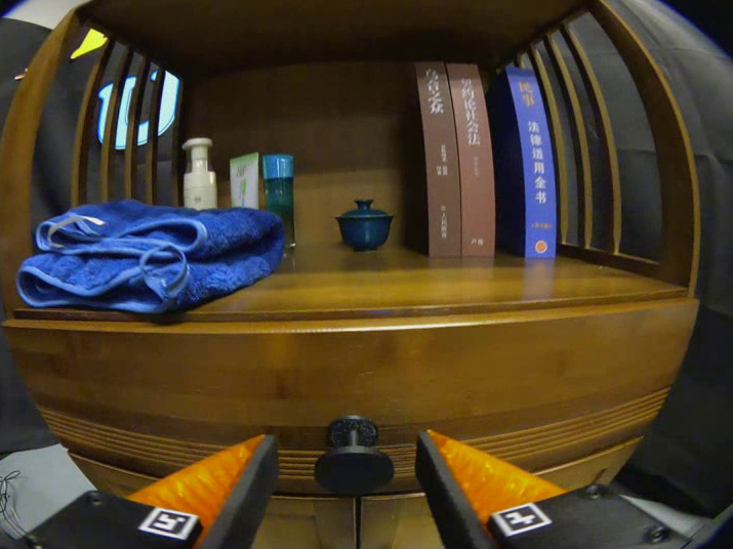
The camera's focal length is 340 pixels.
Query: At what distance from the camera does the countertop at (421, 292) appear? (Unit: mm) Return JSON.
Result: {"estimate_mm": 195}
Query: At what distance from the camera does the pump bottle at (199, 176) appear? (Unit: mm) Return JSON.
Result: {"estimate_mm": 374}
Query: At what distance from the camera does pixel (190, 373) appear? (Unit: mm) Return JSON.
Result: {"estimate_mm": 150}
Query: At what distance from the camera does the small lidded teal cup at (364, 225) appear? (Unit: mm) Return JSON.
Result: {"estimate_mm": 386}
Query: At what distance from the camera does pixel (164, 259) appear? (Unit: mm) Return JSON.
Result: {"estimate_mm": 160}
